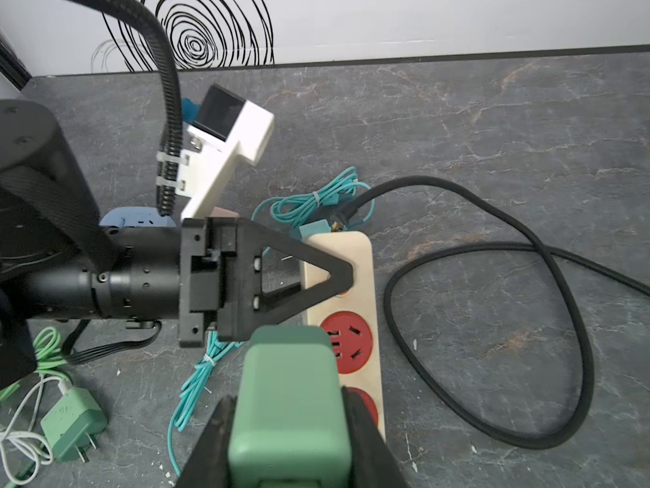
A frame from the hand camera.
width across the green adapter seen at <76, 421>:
5.5 cm
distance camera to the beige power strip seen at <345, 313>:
21.7 cm
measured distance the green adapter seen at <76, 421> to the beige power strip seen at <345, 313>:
27.7 cm
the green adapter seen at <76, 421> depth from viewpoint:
30.4 cm
